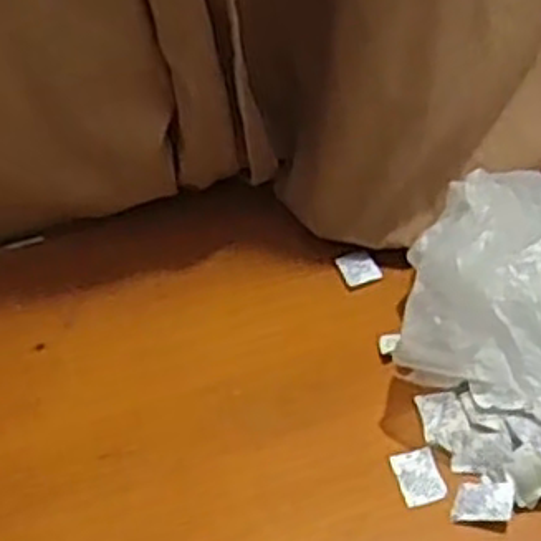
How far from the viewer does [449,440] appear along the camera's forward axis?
682 millimetres

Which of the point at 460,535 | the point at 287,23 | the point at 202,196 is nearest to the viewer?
the point at 460,535

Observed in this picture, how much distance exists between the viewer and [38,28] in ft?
2.248

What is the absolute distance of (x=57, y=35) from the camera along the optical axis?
690 millimetres

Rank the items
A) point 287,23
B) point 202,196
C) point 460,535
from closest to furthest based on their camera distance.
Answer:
point 460,535
point 287,23
point 202,196

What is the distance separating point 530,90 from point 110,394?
0.385 meters

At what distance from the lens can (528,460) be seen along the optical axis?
64.4cm

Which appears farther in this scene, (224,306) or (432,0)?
(224,306)

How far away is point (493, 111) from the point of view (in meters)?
0.743

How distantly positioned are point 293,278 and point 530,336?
0.236 metres

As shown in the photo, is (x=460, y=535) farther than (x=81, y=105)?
No

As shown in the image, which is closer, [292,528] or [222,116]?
[292,528]

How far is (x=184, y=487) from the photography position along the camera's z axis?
677 millimetres

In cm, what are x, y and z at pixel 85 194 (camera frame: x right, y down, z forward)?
(-14.4, -5.9, 78.9)

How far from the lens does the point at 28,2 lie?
0.670 m

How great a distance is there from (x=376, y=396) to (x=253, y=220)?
0.669 ft

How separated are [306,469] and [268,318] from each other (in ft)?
0.451

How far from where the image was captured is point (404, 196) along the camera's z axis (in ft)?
2.497

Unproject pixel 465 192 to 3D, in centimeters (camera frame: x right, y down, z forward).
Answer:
(13.8, -5.5, 70.2)

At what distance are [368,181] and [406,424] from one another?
0.186 meters

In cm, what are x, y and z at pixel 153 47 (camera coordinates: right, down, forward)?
(-8.1, -15.4, 70.6)

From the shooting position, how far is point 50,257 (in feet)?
2.749

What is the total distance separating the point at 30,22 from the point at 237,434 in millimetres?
311
